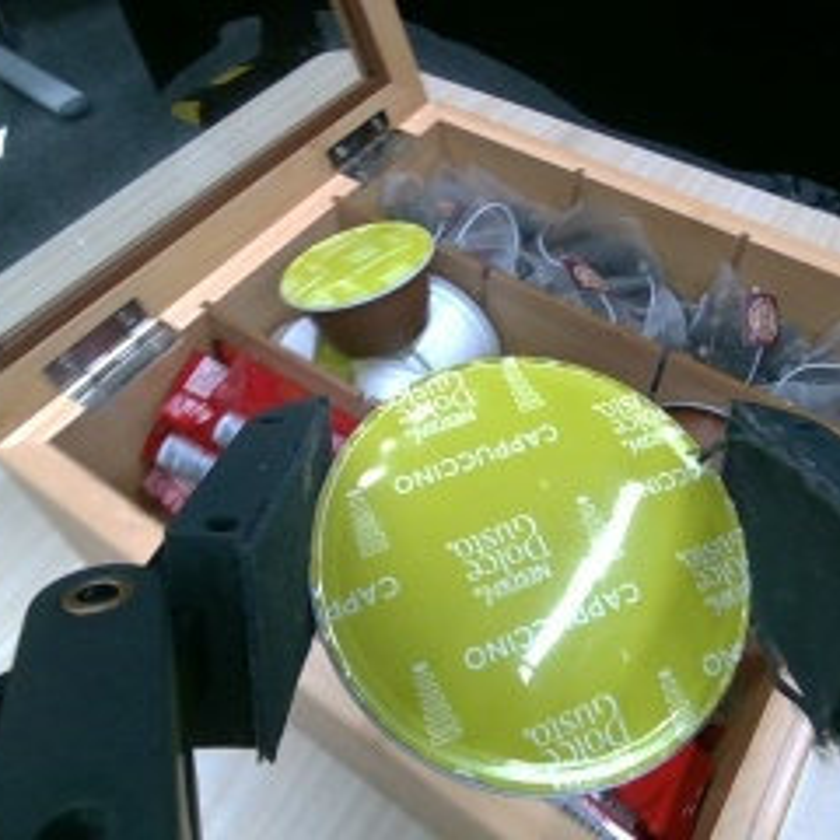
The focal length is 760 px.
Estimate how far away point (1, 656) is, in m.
0.261
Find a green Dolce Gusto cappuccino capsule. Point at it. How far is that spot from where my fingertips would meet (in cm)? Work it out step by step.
Where the fingertips would meet: pixel (534, 463), depth ≈ 11.2 cm
Green Dolce Gusto cappuccino capsule: pixel (530, 565), depth ≈ 8.5 cm
Forward = object depth - fingertip depth = 8.5 - 11.2 = -2.7 cm
Right of the fingertips ≈ -0.3 cm
Down from the fingertips ≈ 1.0 cm
Distance = sqrt(forward^2 + right^2 + down^2) = sqrt((-2.7)^2 + (-0.3)^2 + 1.0^2) = 2.9 cm
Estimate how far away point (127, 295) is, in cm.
24.8
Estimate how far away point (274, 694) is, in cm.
7.5
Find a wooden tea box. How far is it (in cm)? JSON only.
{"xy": [47, 358], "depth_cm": 23.3}
